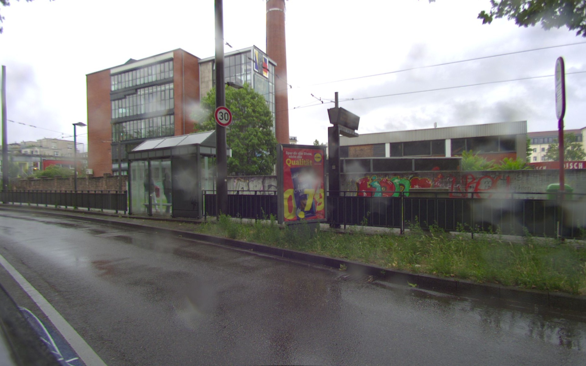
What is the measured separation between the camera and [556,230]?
19.1ft

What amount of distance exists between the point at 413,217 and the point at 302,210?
8.41ft

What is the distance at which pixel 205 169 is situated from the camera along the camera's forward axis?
1085cm

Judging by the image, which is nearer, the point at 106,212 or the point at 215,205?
the point at 215,205

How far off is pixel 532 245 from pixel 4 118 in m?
31.1

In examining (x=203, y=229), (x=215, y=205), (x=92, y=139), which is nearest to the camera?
(x=203, y=229)

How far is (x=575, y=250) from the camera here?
493 cm

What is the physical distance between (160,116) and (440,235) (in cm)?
3926

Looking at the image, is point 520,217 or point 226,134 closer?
point 520,217

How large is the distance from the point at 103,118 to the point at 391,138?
1631 inches

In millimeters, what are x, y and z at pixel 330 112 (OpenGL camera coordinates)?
(1149, 1813, -8208)

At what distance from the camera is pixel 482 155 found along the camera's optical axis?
20.3m

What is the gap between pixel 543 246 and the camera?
5169 millimetres

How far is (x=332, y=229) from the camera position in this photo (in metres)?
7.91

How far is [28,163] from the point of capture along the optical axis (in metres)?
61.1

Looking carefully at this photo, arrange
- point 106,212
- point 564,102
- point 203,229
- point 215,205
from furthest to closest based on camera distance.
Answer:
point 106,212 → point 215,205 → point 203,229 → point 564,102

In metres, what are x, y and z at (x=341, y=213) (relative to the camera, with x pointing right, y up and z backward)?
(1.38, -0.80, -7.88)

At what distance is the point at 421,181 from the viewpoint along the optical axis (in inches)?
634

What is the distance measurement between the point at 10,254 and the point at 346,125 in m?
8.73

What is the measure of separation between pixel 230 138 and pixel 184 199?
2564 cm

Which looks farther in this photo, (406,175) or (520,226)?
(406,175)

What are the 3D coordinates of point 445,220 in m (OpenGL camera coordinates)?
(3.45, -0.83, -6.69)

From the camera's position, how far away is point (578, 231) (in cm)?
562
